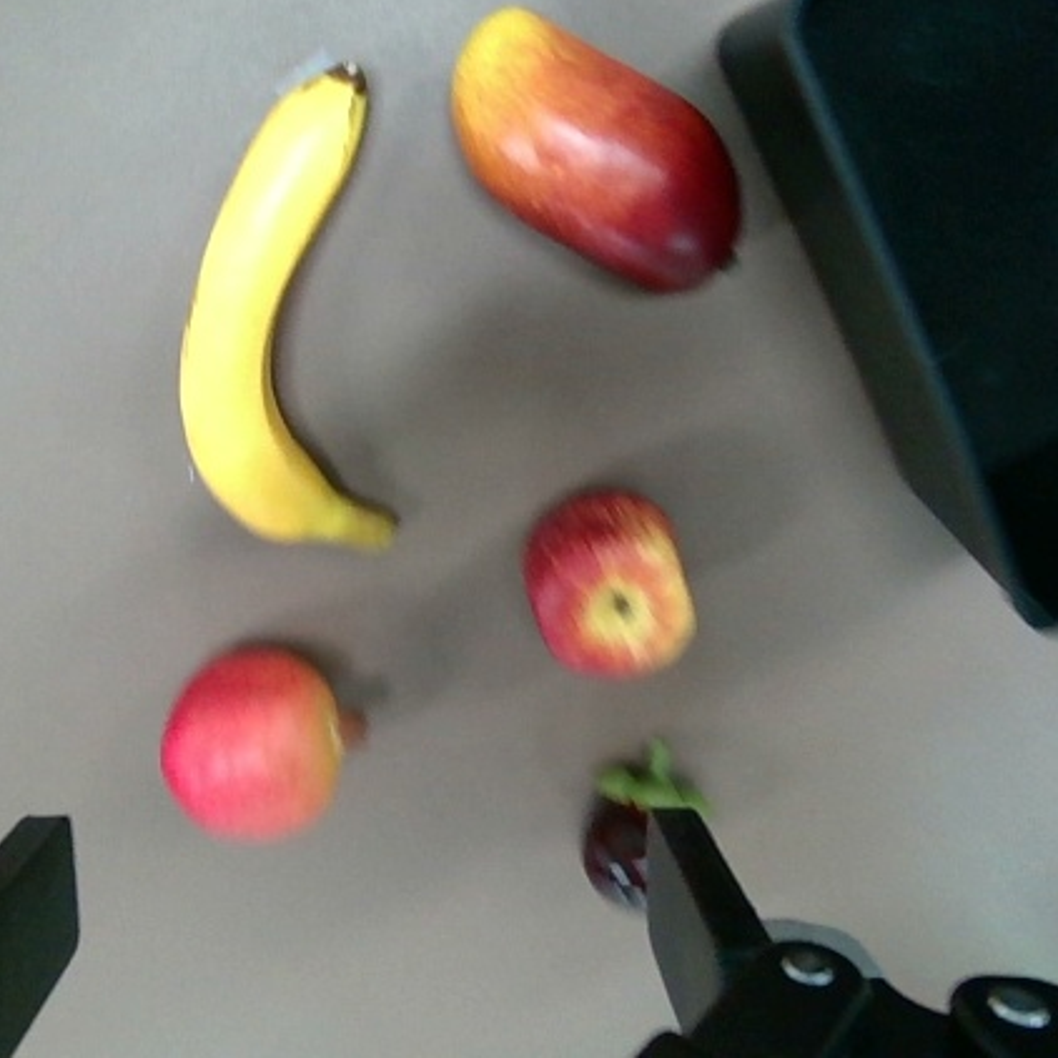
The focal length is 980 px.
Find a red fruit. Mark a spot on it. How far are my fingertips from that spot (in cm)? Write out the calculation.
Where the fingertips would meet: pixel (368, 834), depth ≈ 16.4 cm
Red fruit: pixel (256, 740), depth ≈ 38.9 cm
Ahead = object depth − fingertip depth = 38.9 − 16.4 = 22.5 cm
Right of the fingertips ≈ -5.9 cm
Down from the fingertips ≈ 4.7 cm
Straight-line distance = √(ahead² + right² + down²) = √(22.5² + (-5.9)² + 4.7²) = 23.7 cm
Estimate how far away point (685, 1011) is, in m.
0.13
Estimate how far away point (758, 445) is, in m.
0.42
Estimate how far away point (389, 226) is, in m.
0.38
